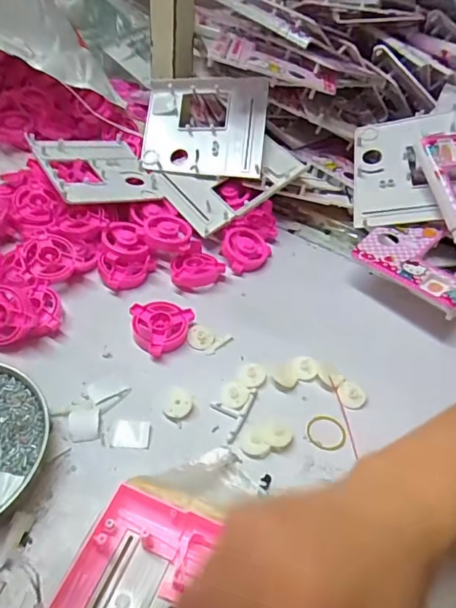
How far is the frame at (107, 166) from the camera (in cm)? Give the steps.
Edges: (28, 136), (162, 198)
Physical span ~ 16.3 cm
Span in pixels = sqrt((162 - 28)**2 + (198 - 136)**2) = 148 px
Focal length ~ 480 px
Depth = focal length * physical span / span in pixels = 480 * 16.3 / 148 = 52.9 cm
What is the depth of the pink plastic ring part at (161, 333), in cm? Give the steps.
Edges: (131, 319), (194, 319)
Physical span ~ 5.6 cm
Span in pixels = 194 - 131 = 63 px
Depth = focal length * physical span / span in pixels = 480 * 5.6 / 63 = 42.7 cm
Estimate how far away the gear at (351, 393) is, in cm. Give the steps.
Edges: (337, 395), (366, 395)
Physical span ~ 2.3 cm
Span in pixels = 366 - 337 = 29 px
Depth = focal length * physical span / span in pixels = 480 * 2.3 / 29 = 38.1 cm
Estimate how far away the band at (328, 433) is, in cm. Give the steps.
Edges: (305, 433), (345, 433)
Physical span ~ 3.1 cm
Span in pixels = 345 - 305 = 40 px
Depth = focal length * physical span / span in pixels = 480 * 3.1 / 40 = 37.2 cm
